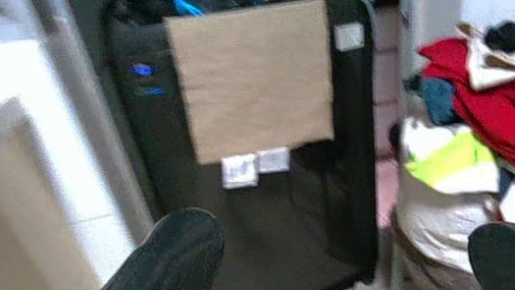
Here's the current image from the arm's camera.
Width of the white care label located at <238, 167> please. I need it in inches.
2.9
The white care label located at <238, 167> — depth? I need it in inches.
33.1
